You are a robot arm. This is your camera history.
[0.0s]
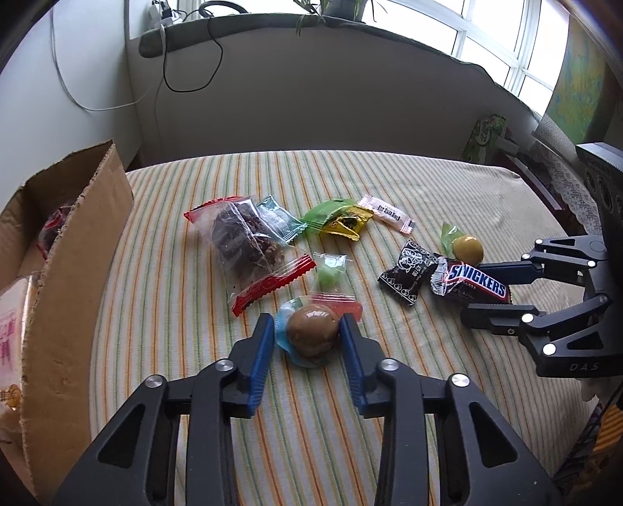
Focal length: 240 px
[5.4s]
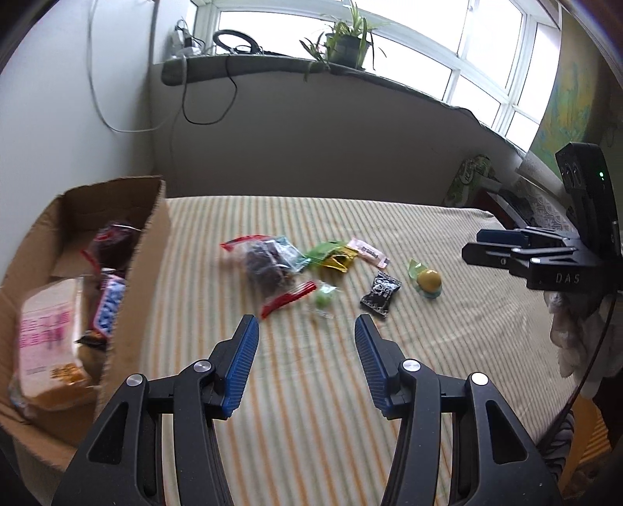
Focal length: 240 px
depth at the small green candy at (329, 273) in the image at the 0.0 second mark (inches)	5.5
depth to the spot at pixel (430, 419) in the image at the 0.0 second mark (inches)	3.9
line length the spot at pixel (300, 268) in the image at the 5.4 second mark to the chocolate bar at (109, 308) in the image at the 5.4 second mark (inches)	6.7
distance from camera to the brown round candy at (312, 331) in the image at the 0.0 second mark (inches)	4.4
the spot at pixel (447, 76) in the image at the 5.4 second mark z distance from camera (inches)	42.7
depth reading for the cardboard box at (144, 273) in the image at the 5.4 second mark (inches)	6.0
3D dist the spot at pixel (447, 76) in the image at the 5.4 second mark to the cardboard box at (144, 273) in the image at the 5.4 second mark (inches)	75.9
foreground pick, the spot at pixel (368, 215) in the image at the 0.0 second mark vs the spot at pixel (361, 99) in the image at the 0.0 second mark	spot at pixel (368, 215) in the image at the 0.0 second mark
